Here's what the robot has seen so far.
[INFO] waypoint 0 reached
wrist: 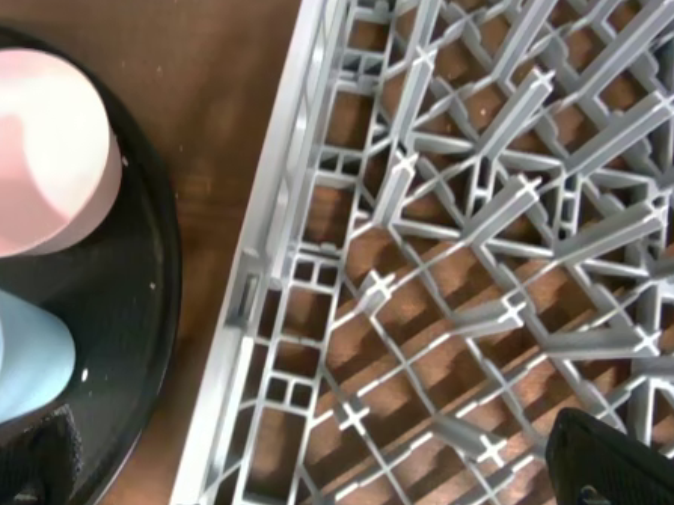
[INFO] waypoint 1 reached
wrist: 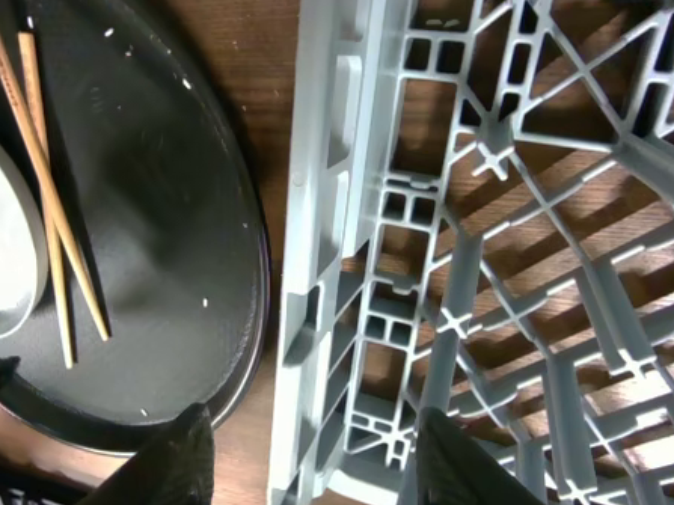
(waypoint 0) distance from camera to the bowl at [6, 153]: 0.296 m
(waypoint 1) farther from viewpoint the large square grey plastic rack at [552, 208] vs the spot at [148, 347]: the spot at [148, 347]
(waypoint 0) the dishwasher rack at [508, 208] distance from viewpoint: 0.229 m
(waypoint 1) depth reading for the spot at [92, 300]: 0.340 m
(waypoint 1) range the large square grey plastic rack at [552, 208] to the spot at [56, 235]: 0.307 m
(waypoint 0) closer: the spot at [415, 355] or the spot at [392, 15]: the spot at [415, 355]
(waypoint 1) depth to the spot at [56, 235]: 0.326 m
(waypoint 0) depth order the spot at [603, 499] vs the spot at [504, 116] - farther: the spot at [504, 116]
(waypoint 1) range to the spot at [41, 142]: 0.304 m
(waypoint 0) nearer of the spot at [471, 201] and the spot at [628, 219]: the spot at [628, 219]
